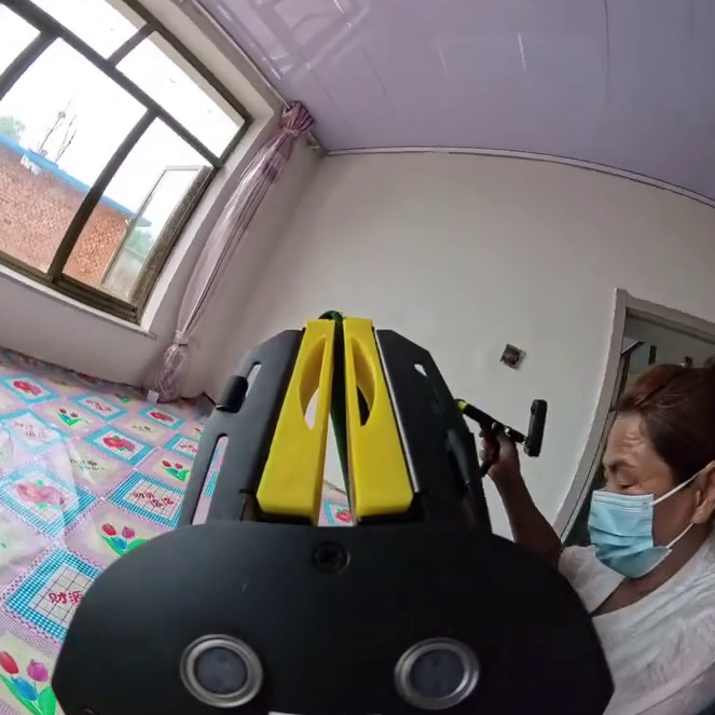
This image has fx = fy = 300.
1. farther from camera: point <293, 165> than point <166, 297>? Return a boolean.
true
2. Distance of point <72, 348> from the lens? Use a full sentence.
From the viewpoint of this photo, point <72, 348> is 1.27 m away.
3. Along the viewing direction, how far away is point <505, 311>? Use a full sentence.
Along the camera's viewing axis, point <505, 311> is 1.46 m out.
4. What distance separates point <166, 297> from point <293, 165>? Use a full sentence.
From point <166, 297> to point <293, 165> it is 1.40 m.
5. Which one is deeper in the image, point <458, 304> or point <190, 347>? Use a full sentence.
Between point <190, 347> and point <458, 304>, the greater distance from the camera belongs to point <190, 347>.
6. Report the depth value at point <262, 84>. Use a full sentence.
Point <262, 84> appears at a camera distance of 1.58 m.
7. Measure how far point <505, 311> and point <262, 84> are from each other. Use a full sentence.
The 3D distance between point <505, 311> and point <262, 84> comes to 2.29 m.
